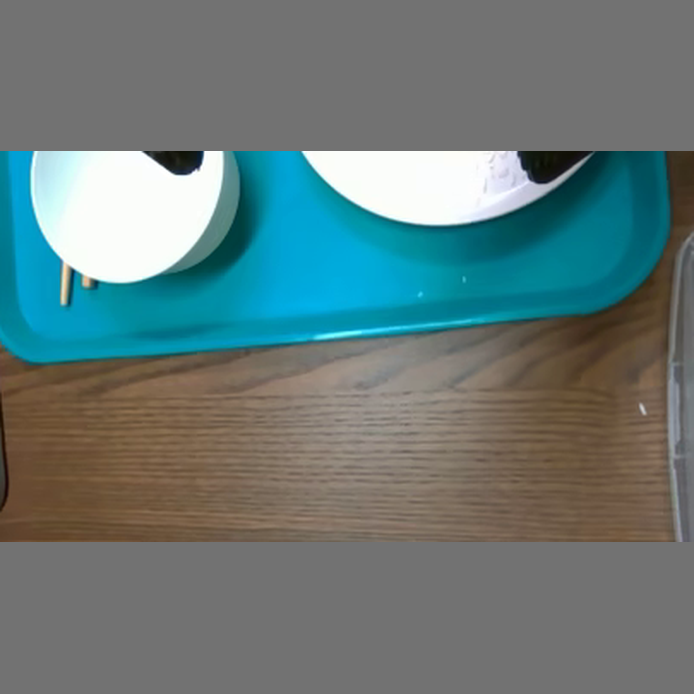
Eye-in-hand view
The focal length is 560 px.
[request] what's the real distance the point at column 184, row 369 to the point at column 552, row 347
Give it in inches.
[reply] Approx. 8.6 inches
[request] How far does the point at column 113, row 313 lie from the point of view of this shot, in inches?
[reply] Approx. 14.1 inches
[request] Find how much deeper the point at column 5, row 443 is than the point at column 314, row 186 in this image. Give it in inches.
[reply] Approx. 2.3 inches
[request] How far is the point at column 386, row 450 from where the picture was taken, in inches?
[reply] Approx. 12.5 inches
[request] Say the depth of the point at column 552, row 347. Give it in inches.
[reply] Approx. 11.6 inches
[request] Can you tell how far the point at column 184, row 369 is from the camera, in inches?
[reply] Approx. 13.8 inches
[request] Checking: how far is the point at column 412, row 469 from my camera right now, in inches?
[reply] Approx. 12.3 inches
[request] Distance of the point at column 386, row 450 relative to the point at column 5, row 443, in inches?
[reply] Approx. 10.4 inches
